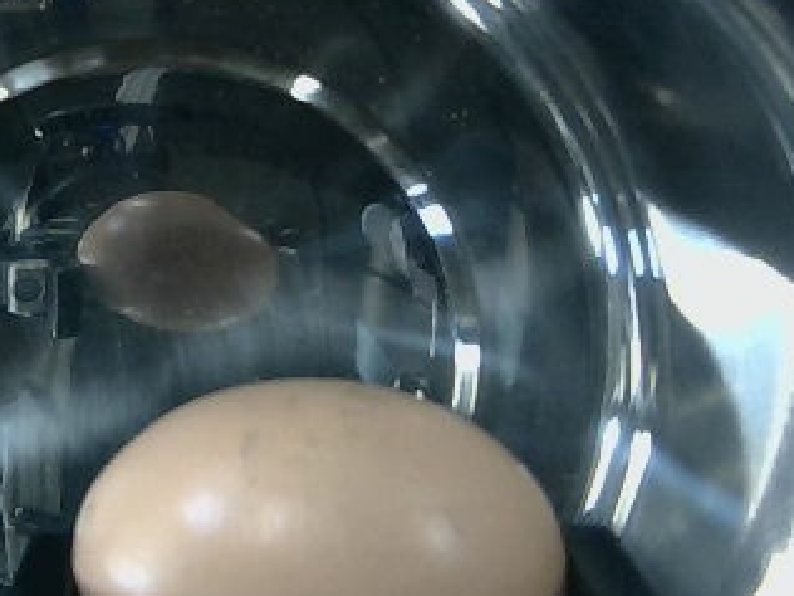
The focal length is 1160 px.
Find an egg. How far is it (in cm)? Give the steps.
Pixel: (322, 562)
Opposite edges: (74, 568), (561, 568)
Apparent size = 561 - 74 = 487 px
Actual size ≈ 5.8 cm
Depth = focal length × actual size / apparent size = 1160 × 5.8 / 487 = 13.8 cm
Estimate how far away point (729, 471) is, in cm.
20.1
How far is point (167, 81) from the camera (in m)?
0.23
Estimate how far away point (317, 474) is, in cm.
13.5
